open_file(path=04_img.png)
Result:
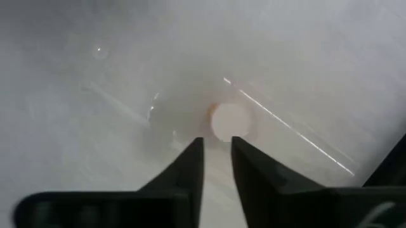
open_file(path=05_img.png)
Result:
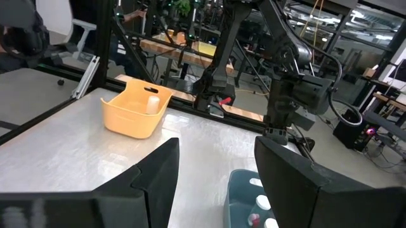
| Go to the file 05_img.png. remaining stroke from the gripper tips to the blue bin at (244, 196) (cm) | 22.7 |
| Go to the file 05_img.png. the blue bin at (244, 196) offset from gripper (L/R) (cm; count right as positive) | 7.4 |
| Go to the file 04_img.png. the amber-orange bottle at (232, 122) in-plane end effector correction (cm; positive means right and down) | (1.0, -0.2) |
